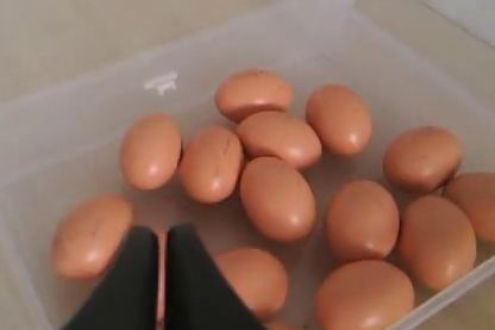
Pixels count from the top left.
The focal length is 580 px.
Prompt: How far forward along the tool axis does the box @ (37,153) sit relative to the gripper's fingertips, in cm? A rough figure will do. Tell me briefly.
Response: It's 28 cm.

Prompt: From the jaws, how far left or right is the box, in cm? A rough figure will do. Tell me briefly.
Response: Estimate: 9 cm to the left.

Prompt: The gripper must shift which way to line up with the brown egg @ (365,296), left or right? Tell me briefly.
Response: I'd say right.

Prompt: how far ahead along the gripper direction is the brown egg @ (365,296)
Give it in cm. A rough figure will do. Tell me briefly.
Response: Around 16 cm to go.

Prompt: Tell me the up/down offset of the brown egg @ (365,296) relative to the end effector's line of sight in the wrist image. Give it in cm. A rough figure will do. Tell me briefly.
Response: Moving 13 cm down aligns it.

